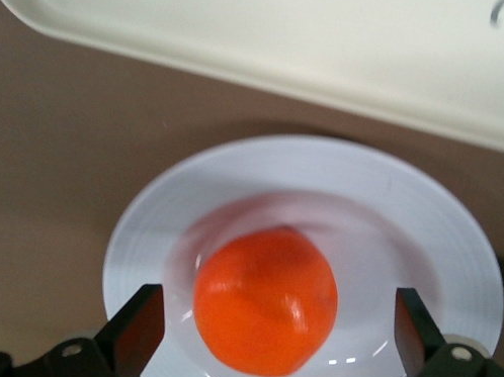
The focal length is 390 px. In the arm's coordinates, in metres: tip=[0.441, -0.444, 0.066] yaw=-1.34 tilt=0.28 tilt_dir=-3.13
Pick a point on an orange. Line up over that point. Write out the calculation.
Orange: at (266, 290)
Going straight down, the gripper lands at: (291, 237)
Offset right in the picture ≈ -0.011 m
Offset up in the picture ≈ -0.016 m
Picture right, in the arm's axes = (cos(yaw), sin(yaw)) = (cos(-1.34), sin(-1.34)) = (0.229, -0.973)
Picture up, in the arm's axes = (-sin(yaw), cos(yaw)) = (0.973, 0.229)
Move = offset right × picture right + offset up × picture up = -0.011 × (0.229, -0.973) + (-0.016) × (0.973, 0.229) = (-0.018, 0.007) m
New position = tip + move = (0.441, -0.444) + (-0.018, 0.007) = (0.423, -0.437) m
Distance to move = √((-0.018)² + 0.007²) = 0.019 m
Already lined up (within 0.02 m)? 0.019 < 0.02, so yes
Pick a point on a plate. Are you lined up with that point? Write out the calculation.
Plate: at (390, 229)
Going straight down, the gripper lands at: (291, 237)
Offset right in the picture ≈ 0.054 m
Offset up in the picture ≈ 0.003 m
Picture right, in the arm's axes = (cos(yaw), sin(yaw)) = (cos(-1.34), sin(-1.34)) = (0.229, -0.973)
Picture up, in the arm's axes = (-sin(yaw), cos(yaw)) = (0.973, 0.229)
Move = offset right × picture right + offset up × picture up = 0.054 × (0.229, -0.973) + 0.003 × (0.973, 0.229) = (0.015, -0.052) m
New position = tip + move = (0.441, -0.444) + (0.015, -0.052) = (0.456, -0.496) m
Distance to move = √(0.015² + (-0.052)²) = 0.054 m
Lined up (within 0.02 m)? 0.054 ≥ 0.02, so no
